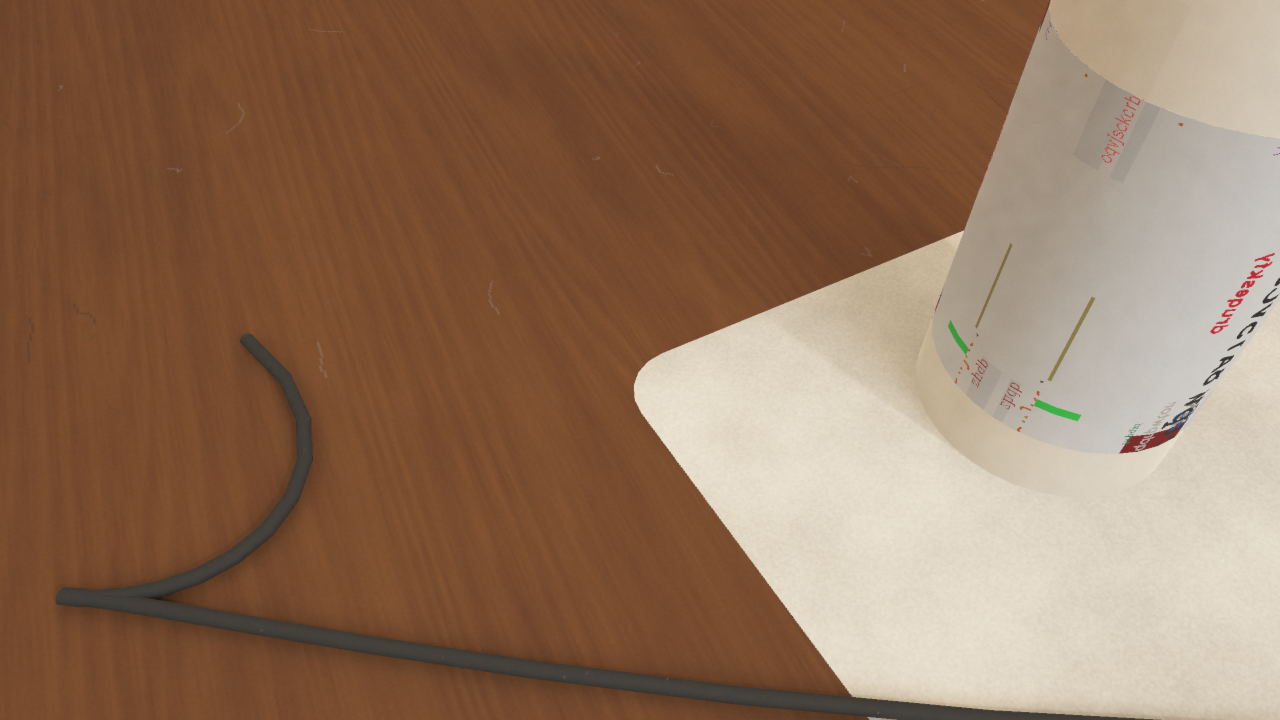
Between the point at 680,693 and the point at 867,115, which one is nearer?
the point at 680,693

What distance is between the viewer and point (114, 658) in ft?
0.553

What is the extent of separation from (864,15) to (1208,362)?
0.673 ft

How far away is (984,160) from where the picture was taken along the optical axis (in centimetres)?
28.0

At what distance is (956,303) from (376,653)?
0.425 feet

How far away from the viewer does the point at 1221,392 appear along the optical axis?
22.1 cm

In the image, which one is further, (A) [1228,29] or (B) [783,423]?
(B) [783,423]

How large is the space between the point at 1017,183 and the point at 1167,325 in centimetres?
3.5

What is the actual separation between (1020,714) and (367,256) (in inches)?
6.95

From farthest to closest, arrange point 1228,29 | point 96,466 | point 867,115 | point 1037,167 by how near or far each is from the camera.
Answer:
point 867,115 > point 96,466 > point 1037,167 > point 1228,29

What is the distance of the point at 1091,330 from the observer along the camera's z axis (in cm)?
16.8

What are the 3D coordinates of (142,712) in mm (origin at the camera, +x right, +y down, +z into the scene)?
(-84, 59, 162)

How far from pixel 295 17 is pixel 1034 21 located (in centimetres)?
25.3

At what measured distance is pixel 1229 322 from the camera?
0.163 m

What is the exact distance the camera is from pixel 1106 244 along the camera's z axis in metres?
0.157

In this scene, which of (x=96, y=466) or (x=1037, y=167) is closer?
(x=1037, y=167)

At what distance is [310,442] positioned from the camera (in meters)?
0.199

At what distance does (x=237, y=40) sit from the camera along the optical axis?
0.308 meters

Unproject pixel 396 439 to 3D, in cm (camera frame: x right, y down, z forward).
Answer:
(-5.1, 1.7, 20.3)

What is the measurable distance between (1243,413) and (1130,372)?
6.7cm

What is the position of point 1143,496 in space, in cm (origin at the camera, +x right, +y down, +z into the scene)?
(10.5, 2.8, 20.1)

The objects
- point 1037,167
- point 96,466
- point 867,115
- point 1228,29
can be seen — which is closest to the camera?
point 1228,29

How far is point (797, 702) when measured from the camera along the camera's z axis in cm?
16.5
